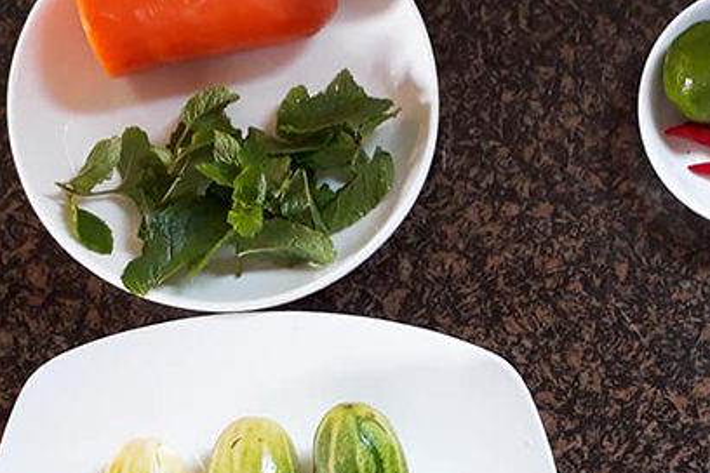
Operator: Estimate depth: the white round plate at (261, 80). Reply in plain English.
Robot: Estimated at 85.5 centimetres.
